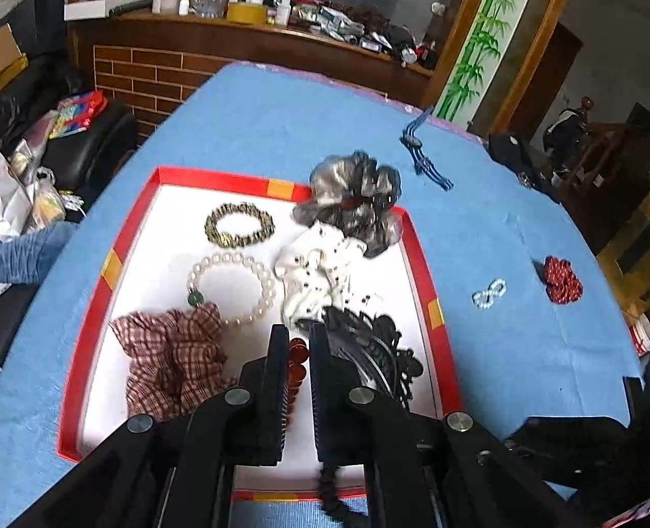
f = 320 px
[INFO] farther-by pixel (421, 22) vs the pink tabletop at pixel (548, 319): Not in frame.
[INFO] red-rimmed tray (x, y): (421, 268)
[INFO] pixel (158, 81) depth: 747 millimetres.
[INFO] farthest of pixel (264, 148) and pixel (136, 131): Pixel (136, 131).
